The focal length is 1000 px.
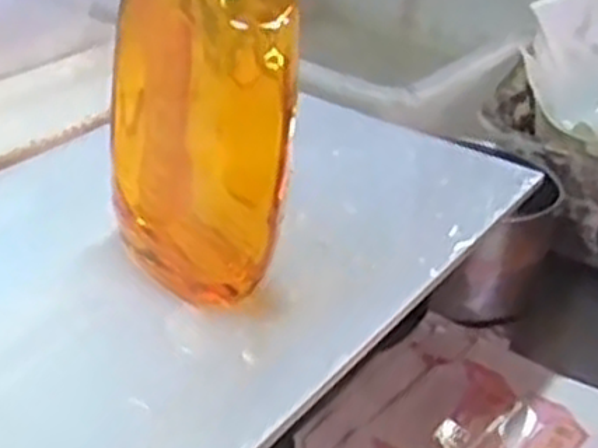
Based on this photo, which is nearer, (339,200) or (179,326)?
(179,326)

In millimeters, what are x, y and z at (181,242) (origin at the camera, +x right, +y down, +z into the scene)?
(-59, 9, 497)

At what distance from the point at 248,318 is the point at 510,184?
241 millimetres

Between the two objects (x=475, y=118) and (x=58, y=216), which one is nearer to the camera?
(x=58, y=216)

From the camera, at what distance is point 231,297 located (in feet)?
1.572

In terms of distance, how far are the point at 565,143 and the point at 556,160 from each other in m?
0.105

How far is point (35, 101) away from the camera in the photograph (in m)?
0.661

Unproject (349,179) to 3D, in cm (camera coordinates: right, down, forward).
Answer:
(3.1, -2.7, 61.1)

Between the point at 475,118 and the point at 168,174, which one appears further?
the point at 475,118

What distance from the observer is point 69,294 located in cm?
48.0

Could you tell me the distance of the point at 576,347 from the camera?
2.377 ft

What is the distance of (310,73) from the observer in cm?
75.7

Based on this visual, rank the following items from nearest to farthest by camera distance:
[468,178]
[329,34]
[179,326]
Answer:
1. [179,326]
2. [468,178]
3. [329,34]

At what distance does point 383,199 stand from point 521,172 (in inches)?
4.62

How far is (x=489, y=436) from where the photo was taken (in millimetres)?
611

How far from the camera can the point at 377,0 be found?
1.193 metres

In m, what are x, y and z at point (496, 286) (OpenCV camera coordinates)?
(0.141, 0.044, 0.721)

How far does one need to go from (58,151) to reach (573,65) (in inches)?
20.94

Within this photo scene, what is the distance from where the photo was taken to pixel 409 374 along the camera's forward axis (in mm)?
687

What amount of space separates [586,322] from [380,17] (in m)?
0.575

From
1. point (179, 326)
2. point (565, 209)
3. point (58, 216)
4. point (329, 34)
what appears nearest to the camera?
point (179, 326)

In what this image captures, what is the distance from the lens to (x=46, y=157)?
1.922 ft

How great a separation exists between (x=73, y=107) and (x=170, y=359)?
10.32 inches
